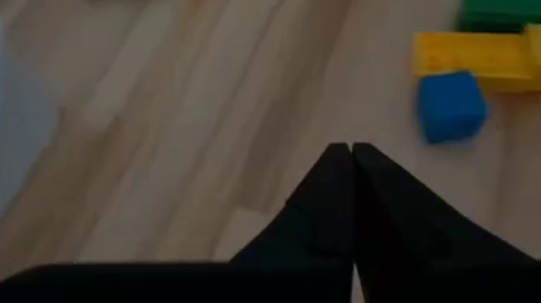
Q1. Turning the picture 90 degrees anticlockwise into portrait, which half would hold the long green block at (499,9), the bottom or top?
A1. top

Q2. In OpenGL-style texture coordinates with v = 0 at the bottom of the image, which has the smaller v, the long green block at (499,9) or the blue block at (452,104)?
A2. the blue block

